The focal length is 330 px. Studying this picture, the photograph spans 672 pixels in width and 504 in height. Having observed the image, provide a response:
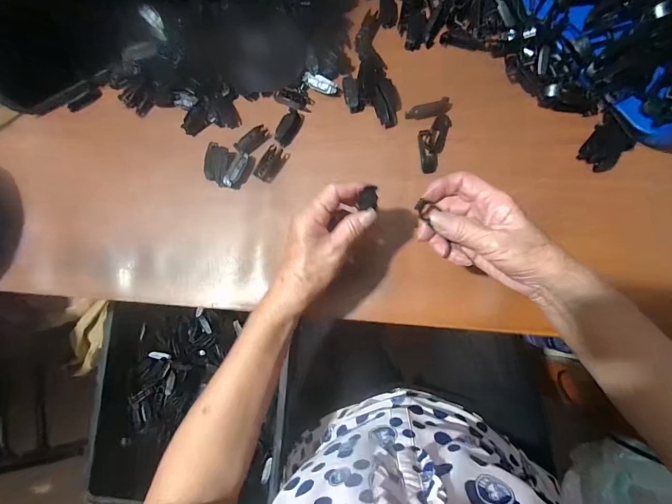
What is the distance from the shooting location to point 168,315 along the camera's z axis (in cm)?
81.2

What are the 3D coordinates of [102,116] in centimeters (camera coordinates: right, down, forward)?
(-33.9, -19.7, 47.9)

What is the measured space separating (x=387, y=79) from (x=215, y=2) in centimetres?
23.4

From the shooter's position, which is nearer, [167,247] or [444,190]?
[444,190]

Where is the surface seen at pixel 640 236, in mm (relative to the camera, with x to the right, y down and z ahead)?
(430, -22, 465)

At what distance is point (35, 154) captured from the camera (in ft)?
1.566

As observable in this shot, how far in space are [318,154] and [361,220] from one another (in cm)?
17.0

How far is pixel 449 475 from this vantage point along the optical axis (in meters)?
0.281

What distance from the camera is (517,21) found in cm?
41.1

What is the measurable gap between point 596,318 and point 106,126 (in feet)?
2.055

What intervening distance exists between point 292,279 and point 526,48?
408 millimetres

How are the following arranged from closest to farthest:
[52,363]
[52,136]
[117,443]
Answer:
[52,136] < [117,443] < [52,363]

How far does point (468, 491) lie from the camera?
0.886ft

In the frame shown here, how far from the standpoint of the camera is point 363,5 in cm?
45.3

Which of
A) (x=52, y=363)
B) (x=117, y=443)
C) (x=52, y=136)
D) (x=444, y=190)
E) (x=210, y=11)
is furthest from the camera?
(x=52, y=363)

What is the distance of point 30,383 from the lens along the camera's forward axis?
0.843m

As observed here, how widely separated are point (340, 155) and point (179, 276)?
26.4cm

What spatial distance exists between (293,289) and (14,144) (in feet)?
1.658

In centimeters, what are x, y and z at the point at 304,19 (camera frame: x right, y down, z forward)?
(-4.0, -29.3, 41.5)

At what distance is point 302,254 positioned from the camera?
0.299 meters

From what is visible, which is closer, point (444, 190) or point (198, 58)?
point (444, 190)

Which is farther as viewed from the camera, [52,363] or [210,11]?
[52,363]

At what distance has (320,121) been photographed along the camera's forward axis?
442mm
